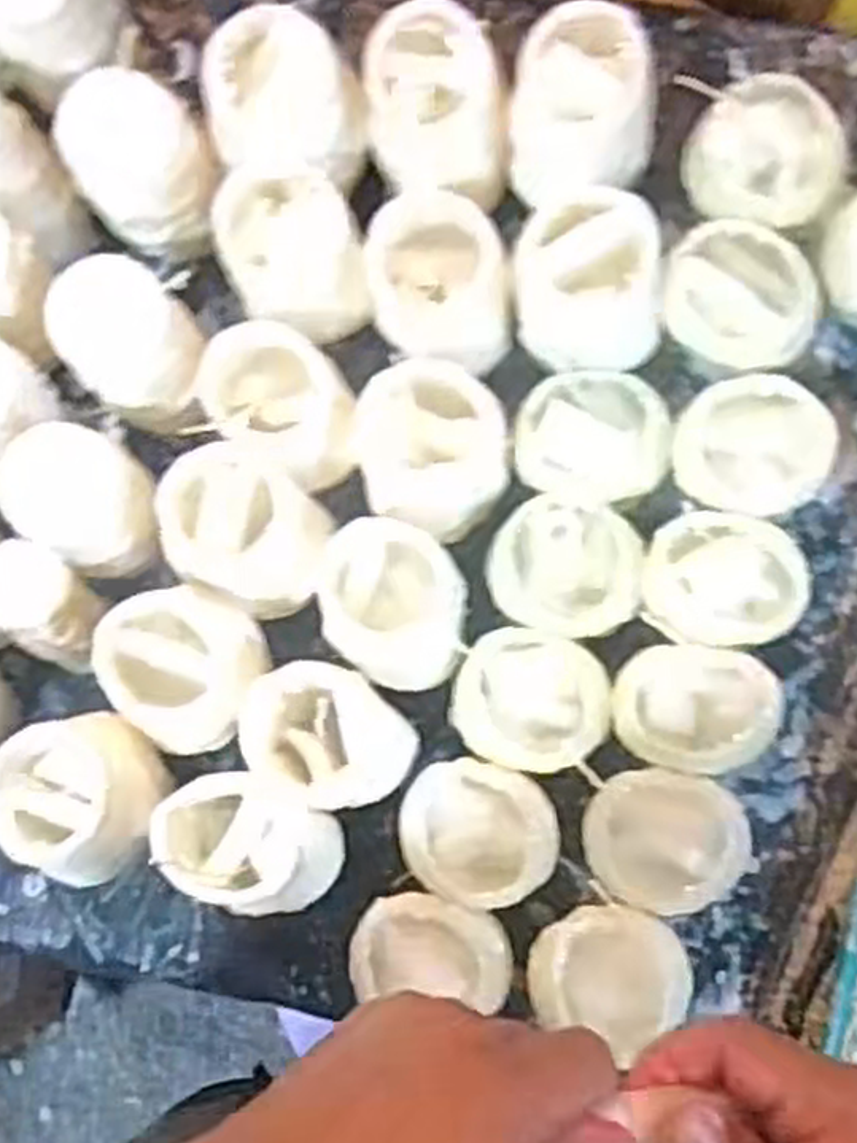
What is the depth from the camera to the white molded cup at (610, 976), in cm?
57.6
